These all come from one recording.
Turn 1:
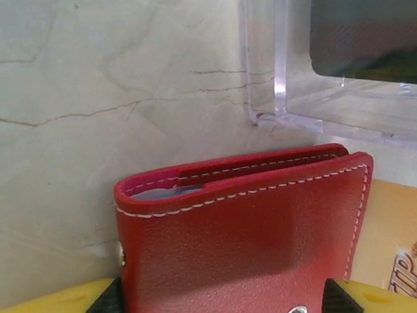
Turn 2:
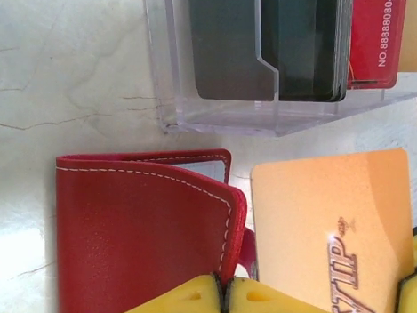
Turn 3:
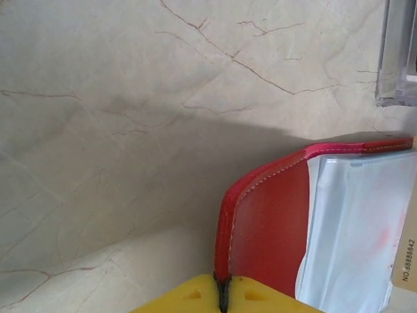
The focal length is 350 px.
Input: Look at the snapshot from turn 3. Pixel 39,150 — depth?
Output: roughly 8.6 cm
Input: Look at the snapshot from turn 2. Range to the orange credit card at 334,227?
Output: roughly 9.6 cm
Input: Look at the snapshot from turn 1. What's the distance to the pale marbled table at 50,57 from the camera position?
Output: roughly 6.7 cm
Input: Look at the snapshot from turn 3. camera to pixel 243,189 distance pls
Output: roughly 11.1 cm
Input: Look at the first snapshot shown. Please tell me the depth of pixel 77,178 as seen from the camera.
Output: roughly 7.8 cm
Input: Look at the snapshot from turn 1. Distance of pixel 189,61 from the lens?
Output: roughly 8.1 cm
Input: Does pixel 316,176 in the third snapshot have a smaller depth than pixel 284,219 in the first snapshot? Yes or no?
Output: no
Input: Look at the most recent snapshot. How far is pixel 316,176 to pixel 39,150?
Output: roughly 9.9 cm
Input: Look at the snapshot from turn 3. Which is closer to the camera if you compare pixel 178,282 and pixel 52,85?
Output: pixel 52,85
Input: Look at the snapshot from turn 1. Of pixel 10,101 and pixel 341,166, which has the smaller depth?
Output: pixel 10,101
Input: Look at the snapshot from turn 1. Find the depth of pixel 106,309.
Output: roughly 7.9 cm
